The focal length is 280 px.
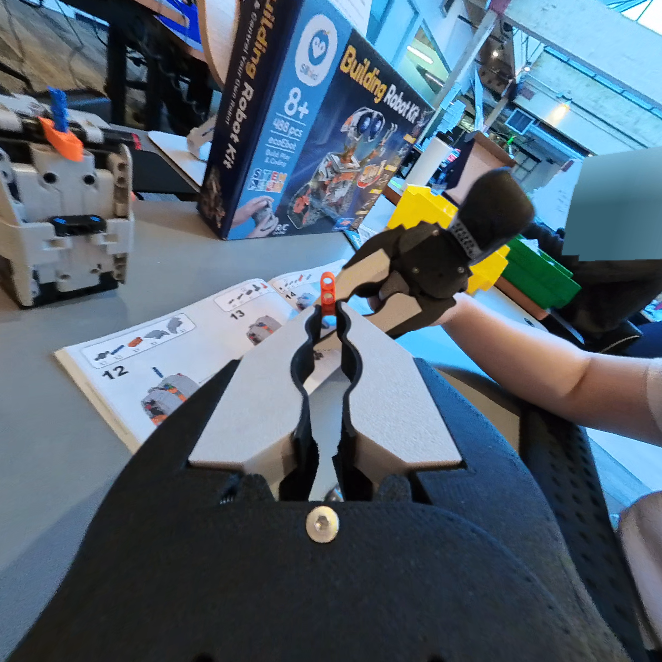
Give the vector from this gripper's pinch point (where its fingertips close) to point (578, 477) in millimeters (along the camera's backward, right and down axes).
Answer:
(-165, 284, 182)

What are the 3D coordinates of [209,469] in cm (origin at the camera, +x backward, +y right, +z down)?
(-6.3, -2.8, 3.2)

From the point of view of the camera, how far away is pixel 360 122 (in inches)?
13.02

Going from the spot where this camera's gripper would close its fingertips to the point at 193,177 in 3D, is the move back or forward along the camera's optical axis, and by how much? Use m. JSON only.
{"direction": "forward", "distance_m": 0.232}

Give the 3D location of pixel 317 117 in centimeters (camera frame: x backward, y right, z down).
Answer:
(-28.4, -1.4, -21.9)

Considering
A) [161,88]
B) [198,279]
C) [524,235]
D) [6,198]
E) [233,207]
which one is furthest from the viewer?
[161,88]

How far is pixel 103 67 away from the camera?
239.0 centimetres

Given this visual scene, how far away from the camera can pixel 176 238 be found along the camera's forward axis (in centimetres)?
29.2

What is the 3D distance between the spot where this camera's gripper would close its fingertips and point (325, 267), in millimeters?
261

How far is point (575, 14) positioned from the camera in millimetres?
4336

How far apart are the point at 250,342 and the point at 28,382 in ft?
0.421

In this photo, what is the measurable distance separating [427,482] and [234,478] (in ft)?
0.139

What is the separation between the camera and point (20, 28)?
209.8cm

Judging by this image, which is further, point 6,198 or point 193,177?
point 193,177

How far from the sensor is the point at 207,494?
0.191 feet

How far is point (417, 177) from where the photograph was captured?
995 mm

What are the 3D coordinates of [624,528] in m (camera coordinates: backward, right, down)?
(-0.285, 0.301, 0.203)

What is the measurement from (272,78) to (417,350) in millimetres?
321

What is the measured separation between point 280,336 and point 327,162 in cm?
31.8

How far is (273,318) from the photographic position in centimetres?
25.7

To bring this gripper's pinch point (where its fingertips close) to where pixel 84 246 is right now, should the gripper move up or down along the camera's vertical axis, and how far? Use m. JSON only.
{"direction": "up", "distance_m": 0.037}

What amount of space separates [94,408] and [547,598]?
206 mm

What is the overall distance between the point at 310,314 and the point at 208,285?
18.8cm

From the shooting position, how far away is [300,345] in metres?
0.102

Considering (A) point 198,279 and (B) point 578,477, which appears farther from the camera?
(B) point 578,477

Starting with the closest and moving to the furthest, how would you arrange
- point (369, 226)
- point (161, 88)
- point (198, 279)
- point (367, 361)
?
point (367, 361), point (198, 279), point (369, 226), point (161, 88)

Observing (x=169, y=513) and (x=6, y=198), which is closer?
(x=169, y=513)
